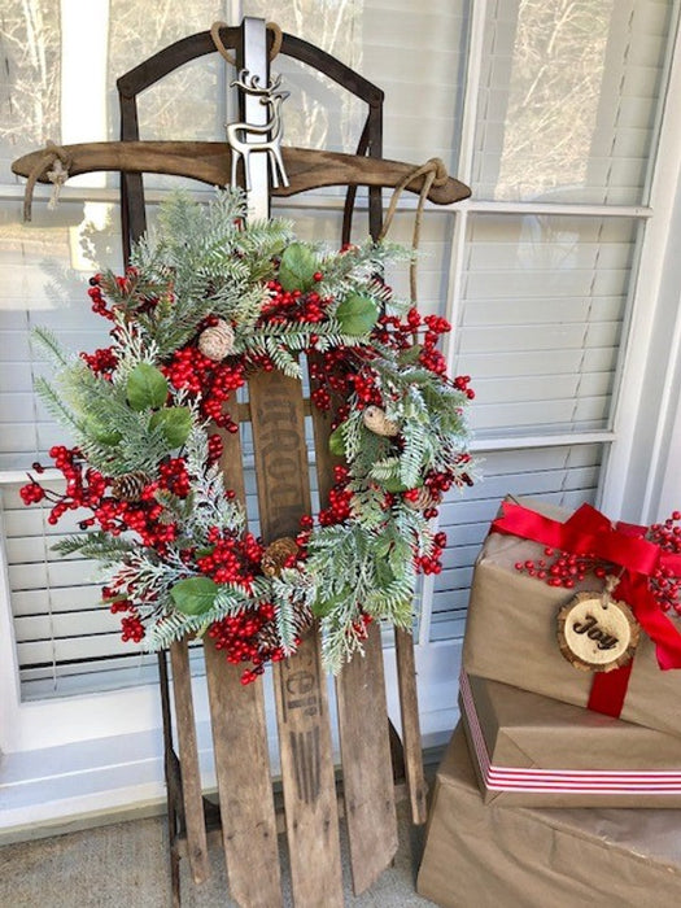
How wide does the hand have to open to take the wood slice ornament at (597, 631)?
0.1 m
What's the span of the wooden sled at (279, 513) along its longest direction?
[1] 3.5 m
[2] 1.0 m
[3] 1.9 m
[2]
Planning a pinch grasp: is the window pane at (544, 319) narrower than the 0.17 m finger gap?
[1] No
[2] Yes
[1]
